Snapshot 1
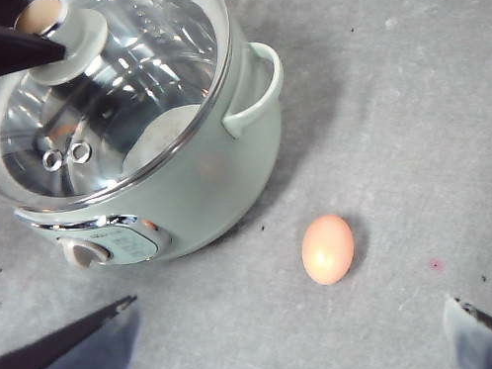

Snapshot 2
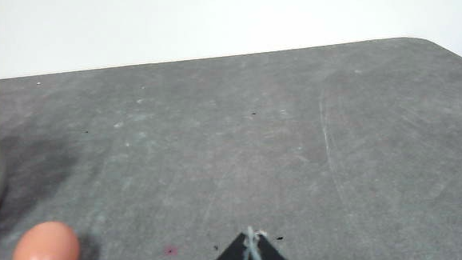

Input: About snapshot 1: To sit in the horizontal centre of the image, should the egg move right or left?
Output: left
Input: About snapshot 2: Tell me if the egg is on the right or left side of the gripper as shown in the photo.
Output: left
